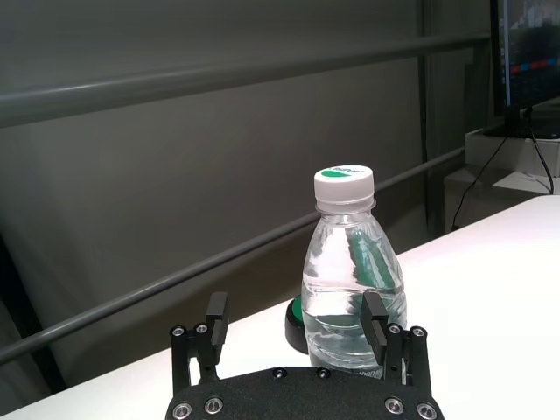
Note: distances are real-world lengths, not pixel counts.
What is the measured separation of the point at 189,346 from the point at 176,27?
2.463 feet

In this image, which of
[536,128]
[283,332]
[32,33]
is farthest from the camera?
[536,128]

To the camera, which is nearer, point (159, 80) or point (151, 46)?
point (159, 80)

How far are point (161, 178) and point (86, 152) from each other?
0.513ft

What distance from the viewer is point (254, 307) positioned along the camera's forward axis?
101.4cm

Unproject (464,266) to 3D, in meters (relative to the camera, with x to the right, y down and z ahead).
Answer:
(0.258, 0.078, 0.470)

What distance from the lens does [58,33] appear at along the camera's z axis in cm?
61.5

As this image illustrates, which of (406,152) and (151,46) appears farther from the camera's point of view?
(406,152)

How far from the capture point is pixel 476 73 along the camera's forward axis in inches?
45.30

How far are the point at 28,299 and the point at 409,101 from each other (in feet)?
4.047

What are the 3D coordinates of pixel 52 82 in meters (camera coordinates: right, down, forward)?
(-0.413, -0.233, 0.623)

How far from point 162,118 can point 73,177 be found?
0.214 metres

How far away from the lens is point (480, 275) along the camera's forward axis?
1.465 feet

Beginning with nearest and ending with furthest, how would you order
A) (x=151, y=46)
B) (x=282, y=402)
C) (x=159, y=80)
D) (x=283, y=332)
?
(x=282, y=402) < (x=283, y=332) < (x=159, y=80) < (x=151, y=46)

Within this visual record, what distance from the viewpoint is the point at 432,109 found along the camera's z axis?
50.99 inches

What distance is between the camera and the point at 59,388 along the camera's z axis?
2.493ft

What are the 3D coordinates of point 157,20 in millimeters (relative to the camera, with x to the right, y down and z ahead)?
(-247, -389, 699)

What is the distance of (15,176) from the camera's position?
2.036 ft

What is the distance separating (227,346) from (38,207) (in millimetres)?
502

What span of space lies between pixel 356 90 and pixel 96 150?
0.747 metres

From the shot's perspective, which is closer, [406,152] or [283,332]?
[283,332]

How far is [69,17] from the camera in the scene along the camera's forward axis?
0.619 meters

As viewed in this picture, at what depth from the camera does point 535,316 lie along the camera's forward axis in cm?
36.3
